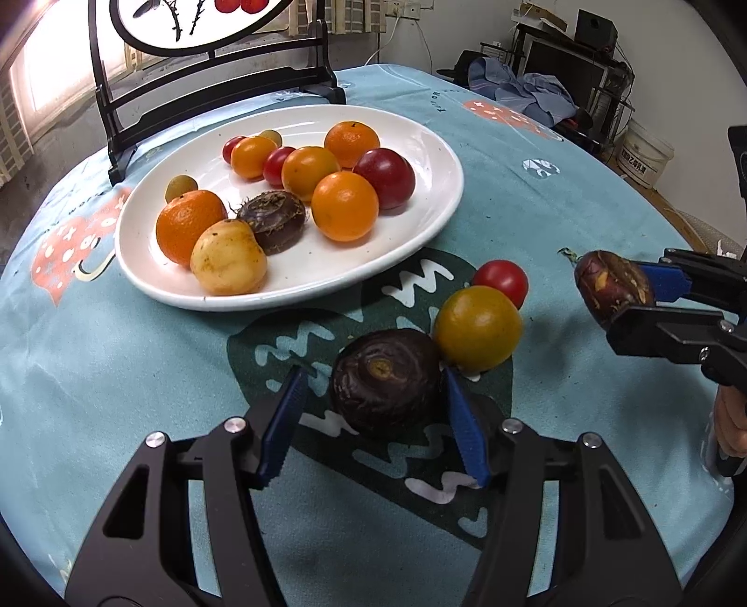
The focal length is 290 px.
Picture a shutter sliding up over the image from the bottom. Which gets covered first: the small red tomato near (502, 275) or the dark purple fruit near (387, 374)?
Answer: the dark purple fruit
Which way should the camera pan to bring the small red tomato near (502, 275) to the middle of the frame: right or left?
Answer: right
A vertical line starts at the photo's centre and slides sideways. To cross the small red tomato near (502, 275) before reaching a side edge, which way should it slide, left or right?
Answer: right
